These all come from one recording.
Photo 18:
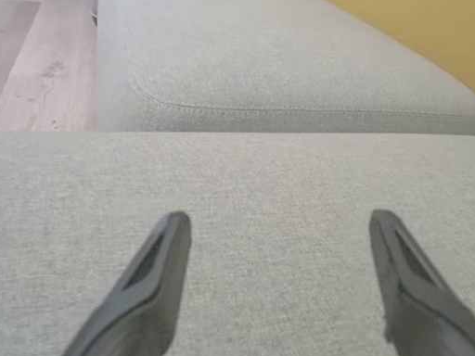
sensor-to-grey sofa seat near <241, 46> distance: 25 inches.
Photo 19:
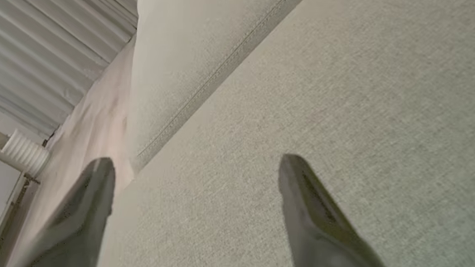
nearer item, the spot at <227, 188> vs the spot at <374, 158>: The spot at <374, 158>.
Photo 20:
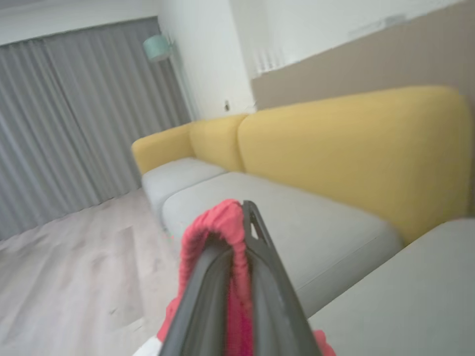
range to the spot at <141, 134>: 134 inches.
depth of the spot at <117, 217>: 99 inches.
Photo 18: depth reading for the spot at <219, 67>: 23 inches.
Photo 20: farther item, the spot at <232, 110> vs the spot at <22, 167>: The spot at <22, 167>.
